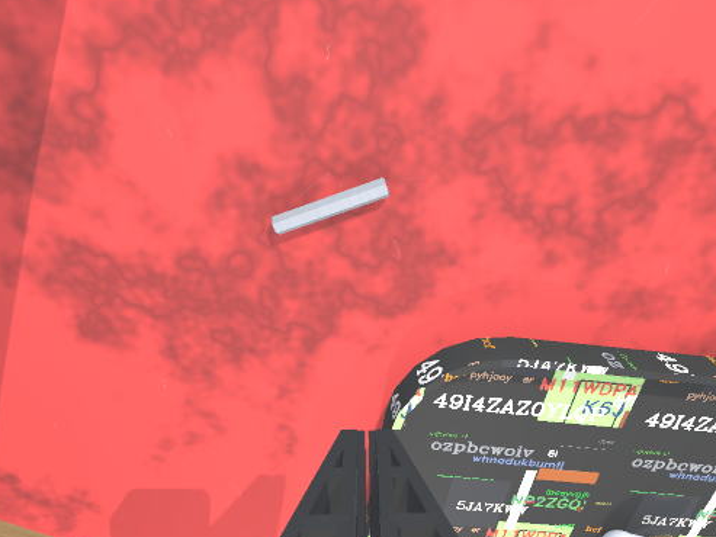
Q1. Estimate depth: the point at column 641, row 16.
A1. 16 centimetres

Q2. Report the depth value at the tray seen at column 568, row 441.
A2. 24 centimetres

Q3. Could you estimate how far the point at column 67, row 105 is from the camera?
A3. 17 centimetres

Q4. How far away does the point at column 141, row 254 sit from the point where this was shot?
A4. 20 centimetres

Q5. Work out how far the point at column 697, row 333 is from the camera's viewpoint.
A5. 22 centimetres

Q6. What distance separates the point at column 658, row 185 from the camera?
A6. 19 centimetres

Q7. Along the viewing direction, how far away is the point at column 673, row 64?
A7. 17 centimetres

